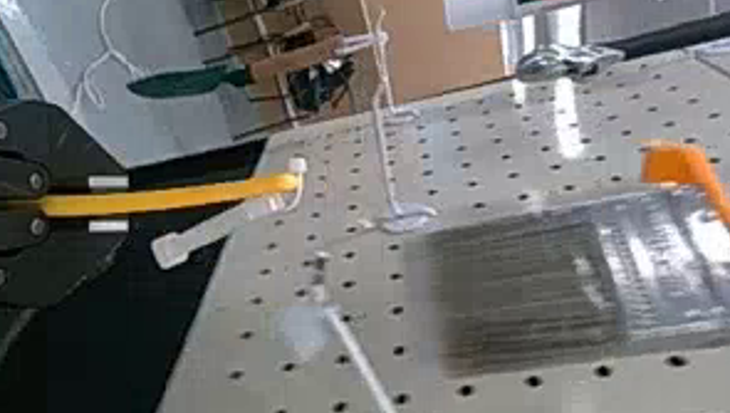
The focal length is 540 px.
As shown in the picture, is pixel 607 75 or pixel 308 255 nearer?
pixel 308 255

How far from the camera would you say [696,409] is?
207 mm

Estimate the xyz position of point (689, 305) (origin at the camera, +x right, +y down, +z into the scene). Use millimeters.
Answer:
(86, 26, 147)

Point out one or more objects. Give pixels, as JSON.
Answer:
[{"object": "yellow handle", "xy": [169, 201]}]

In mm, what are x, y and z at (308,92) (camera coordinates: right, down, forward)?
(-393, -780, 3658)

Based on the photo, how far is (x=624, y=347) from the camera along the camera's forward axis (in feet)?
0.481

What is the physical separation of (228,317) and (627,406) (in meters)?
0.215

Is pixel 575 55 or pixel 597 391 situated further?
pixel 575 55

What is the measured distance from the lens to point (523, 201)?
35.3 cm

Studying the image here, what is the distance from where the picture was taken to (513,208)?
1.141 ft

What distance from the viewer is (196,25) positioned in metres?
3.381

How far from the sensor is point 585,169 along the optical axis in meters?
0.367

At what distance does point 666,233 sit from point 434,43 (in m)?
3.769

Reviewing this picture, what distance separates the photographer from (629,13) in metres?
4.009

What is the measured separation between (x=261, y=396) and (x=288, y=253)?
12.0 cm

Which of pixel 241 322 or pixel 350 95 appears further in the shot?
pixel 350 95

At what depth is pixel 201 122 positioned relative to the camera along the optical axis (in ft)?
10.550

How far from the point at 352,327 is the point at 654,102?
301 millimetres
